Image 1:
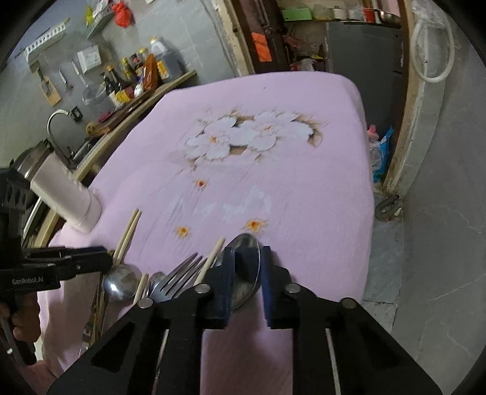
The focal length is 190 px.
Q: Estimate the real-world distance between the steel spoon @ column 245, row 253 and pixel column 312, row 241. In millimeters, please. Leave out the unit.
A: 47
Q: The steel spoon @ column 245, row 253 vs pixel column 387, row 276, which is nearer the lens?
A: steel spoon @ column 245, row 253
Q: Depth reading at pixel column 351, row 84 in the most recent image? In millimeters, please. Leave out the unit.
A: 245
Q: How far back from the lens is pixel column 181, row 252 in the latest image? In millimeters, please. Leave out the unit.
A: 145
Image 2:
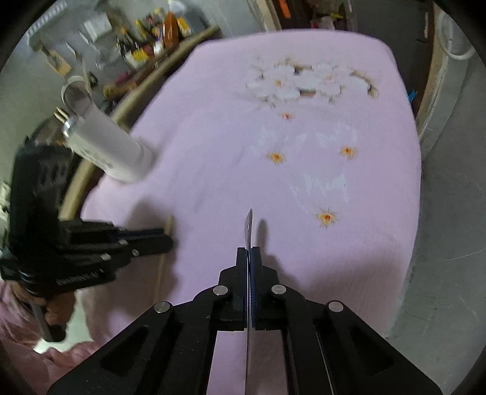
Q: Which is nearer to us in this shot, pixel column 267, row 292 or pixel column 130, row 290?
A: pixel column 267, row 292
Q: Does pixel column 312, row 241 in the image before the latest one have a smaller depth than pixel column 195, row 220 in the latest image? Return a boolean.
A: true
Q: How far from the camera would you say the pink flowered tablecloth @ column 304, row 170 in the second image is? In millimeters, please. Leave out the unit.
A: 154
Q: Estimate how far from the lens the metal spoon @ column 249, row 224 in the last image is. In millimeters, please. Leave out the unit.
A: 150
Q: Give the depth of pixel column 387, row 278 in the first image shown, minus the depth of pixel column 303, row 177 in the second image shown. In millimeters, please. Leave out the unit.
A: 473
